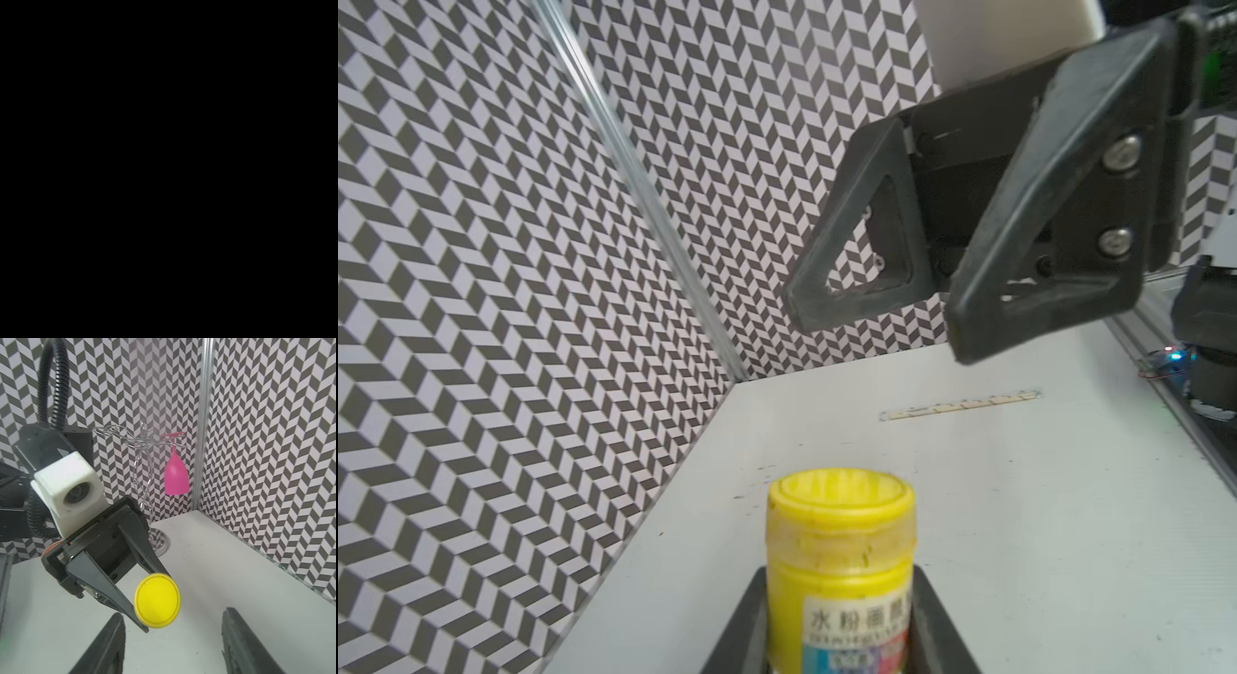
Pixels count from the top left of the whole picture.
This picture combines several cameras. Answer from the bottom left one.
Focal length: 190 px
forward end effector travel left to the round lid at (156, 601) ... 1.2 inches.
